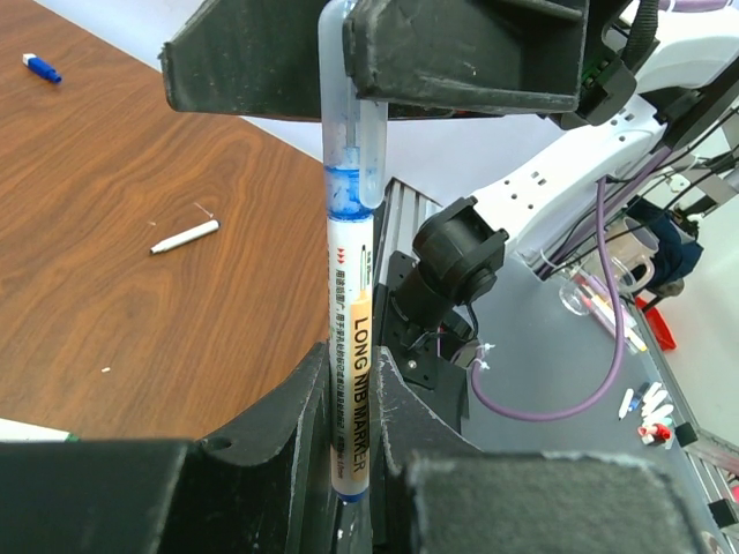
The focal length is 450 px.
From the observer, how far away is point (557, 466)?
34mm

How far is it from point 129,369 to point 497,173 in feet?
1.963

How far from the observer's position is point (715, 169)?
0.692 metres

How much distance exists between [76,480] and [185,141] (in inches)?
23.03

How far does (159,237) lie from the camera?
0.427 m

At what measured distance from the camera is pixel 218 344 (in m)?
0.383

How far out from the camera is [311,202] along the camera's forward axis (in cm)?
59.6

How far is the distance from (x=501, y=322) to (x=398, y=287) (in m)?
0.193

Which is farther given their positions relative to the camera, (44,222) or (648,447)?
(648,447)

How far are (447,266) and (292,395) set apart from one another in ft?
1.139

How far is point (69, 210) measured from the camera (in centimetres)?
39.4

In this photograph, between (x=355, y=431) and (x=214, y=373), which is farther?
(x=214, y=373)

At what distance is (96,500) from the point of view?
31 mm

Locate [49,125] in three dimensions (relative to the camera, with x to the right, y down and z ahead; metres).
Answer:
(-0.330, -0.157, 0.448)

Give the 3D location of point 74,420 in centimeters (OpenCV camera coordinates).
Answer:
(-19.7, 9.1, 29.0)

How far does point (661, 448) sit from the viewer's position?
62.1 centimetres

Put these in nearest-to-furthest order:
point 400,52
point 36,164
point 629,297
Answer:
point 400,52, point 36,164, point 629,297
